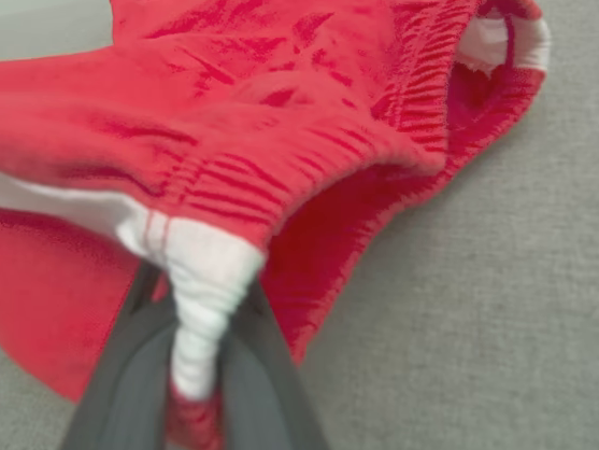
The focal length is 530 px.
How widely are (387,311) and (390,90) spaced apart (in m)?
0.07

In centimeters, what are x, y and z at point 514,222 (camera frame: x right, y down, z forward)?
(6.3, -0.1, 17.2)

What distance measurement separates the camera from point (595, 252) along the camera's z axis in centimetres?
16.1

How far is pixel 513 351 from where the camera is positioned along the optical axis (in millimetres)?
147

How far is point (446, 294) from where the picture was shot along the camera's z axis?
0.16m

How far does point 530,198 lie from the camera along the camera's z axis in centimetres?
17.7

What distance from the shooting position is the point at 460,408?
0.14 m

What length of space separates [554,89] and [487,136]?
0.139 feet

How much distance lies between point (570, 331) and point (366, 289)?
5.2cm

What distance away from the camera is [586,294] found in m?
0.15

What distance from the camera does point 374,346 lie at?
154 millimetres

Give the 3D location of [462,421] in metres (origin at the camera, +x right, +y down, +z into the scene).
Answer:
(0.039, 0.048, 0.138)

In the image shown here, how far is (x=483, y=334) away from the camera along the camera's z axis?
15.1 cm

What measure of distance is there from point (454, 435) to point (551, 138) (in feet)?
0.35

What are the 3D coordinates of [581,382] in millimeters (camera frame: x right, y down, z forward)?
(66, 38, 140)

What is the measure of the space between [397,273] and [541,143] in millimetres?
71

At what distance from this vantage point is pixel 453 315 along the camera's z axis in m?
0.16
